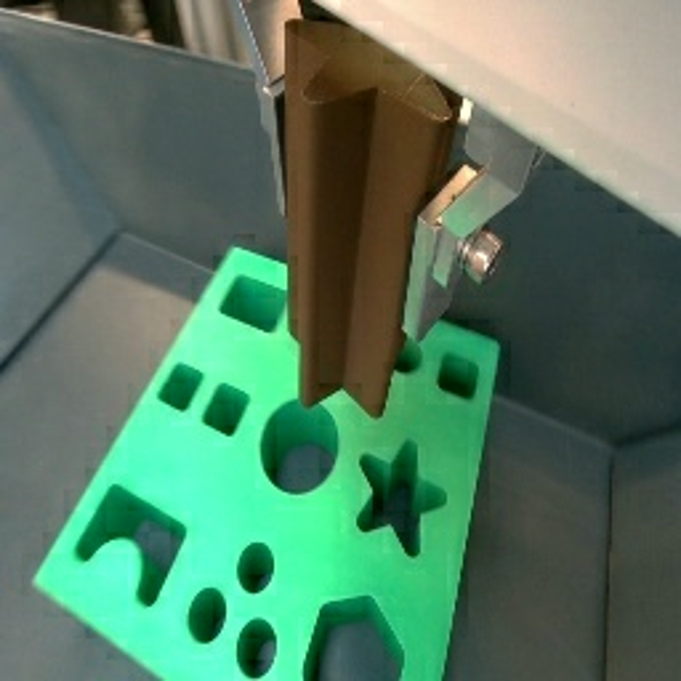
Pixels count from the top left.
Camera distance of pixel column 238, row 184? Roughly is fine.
36 centimetres

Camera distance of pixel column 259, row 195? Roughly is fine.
36 centimetres

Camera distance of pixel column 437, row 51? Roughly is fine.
7 centimetres

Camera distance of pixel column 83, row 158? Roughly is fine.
43 centimetres

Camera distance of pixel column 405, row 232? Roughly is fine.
12 centimetres

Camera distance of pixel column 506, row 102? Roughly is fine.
7 centimetres

